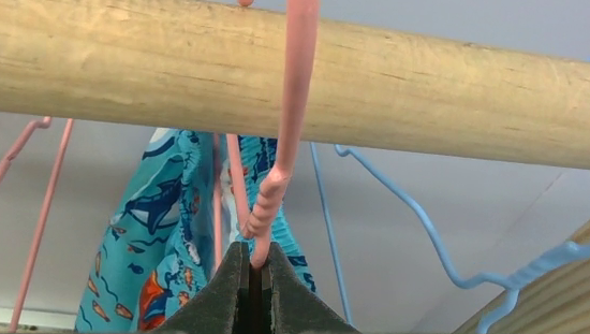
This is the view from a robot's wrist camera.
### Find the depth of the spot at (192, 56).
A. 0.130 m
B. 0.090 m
B.

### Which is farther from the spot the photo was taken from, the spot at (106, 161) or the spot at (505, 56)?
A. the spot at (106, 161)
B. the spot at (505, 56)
A.

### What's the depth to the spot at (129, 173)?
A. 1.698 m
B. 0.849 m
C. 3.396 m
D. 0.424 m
D.

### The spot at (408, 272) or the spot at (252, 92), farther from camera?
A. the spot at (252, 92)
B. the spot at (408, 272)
B.

